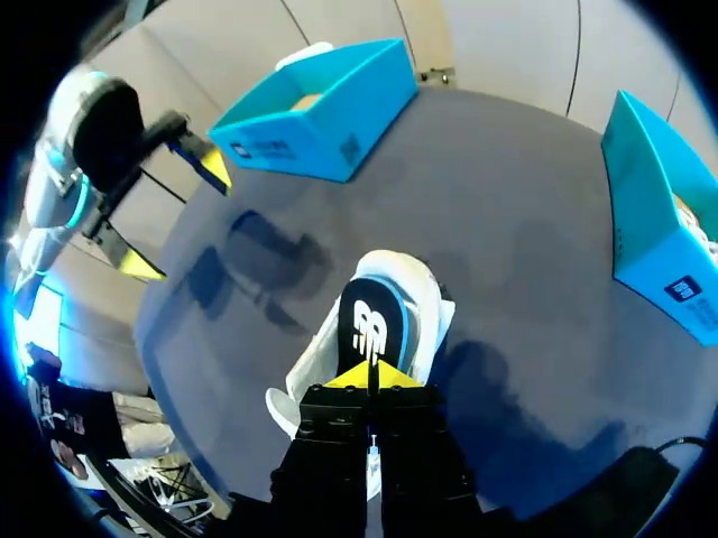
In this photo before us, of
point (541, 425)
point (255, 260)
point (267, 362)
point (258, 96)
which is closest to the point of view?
point (541, 425)

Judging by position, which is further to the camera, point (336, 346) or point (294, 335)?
point (294, 335)

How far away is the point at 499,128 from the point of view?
0.306m

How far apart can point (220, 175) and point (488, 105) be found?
0.464 metres

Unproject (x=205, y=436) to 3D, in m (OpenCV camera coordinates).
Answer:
(-0.308, 0.293, 0.269)

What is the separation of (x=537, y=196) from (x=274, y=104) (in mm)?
647

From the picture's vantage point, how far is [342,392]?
8.1 cm

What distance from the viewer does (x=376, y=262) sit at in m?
0.163

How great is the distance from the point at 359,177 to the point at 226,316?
31.3 cm

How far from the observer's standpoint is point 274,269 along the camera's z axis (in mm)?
330

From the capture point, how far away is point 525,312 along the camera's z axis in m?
0.215

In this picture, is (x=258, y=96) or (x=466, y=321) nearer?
(x=466, y=321)

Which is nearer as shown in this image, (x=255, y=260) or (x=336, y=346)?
(x=336, y=346)

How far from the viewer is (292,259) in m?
0.326

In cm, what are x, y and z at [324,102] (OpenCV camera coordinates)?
(-6.3, -21.7, 23.3)

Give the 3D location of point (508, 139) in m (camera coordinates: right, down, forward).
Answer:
(0.218, -0.222, 0.293)

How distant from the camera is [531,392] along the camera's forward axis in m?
0.185

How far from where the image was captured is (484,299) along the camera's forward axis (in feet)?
0.767

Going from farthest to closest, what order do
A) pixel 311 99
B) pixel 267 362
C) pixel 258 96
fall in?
pixel 311 99
pixel 258 96
pixel 267 362

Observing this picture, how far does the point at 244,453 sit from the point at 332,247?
0.350 m

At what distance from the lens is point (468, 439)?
18.8 centimetres

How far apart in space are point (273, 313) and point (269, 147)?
0.901 ft

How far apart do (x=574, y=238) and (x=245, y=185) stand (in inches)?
23.98
